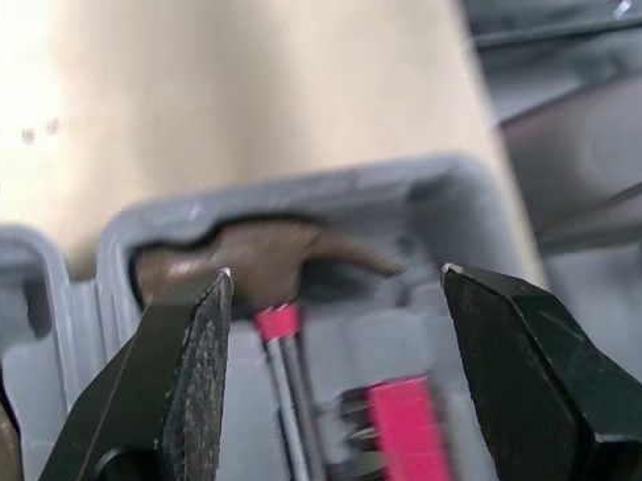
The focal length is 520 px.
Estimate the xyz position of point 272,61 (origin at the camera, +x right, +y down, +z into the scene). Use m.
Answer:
(-0.017, -0.064, 0.183)

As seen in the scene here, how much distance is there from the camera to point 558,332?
0.237 feet

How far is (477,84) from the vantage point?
0.642 ft

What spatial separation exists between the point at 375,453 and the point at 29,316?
0.339ft

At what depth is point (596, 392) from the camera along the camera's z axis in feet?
0.209

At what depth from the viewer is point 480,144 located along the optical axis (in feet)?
0.622

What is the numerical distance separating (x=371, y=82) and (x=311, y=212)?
0.064 m

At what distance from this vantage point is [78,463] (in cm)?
5.9

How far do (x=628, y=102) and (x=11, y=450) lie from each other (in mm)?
300

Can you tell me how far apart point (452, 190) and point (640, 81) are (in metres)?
0.177

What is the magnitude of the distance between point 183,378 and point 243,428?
8.4cm

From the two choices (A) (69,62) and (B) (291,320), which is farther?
(A) (69,62)

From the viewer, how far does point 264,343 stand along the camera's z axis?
5.83 inches

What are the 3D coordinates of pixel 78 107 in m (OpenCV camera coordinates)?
(-0.081, -0.044, 0.168)

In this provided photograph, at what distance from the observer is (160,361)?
6.8 cm

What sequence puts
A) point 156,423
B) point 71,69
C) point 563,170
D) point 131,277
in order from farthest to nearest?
point 563,170, point 71,69, point 131,277, point 156,423

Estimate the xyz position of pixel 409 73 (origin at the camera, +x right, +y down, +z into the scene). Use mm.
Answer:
(33, -62, 192)

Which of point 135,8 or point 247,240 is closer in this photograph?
point 247,240

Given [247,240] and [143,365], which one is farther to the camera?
[247,240]

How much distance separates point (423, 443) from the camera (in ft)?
0.485

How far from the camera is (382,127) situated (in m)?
0.185

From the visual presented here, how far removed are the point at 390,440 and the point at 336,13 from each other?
0.487 feet

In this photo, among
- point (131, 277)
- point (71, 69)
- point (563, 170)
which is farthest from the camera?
point (563, 170)
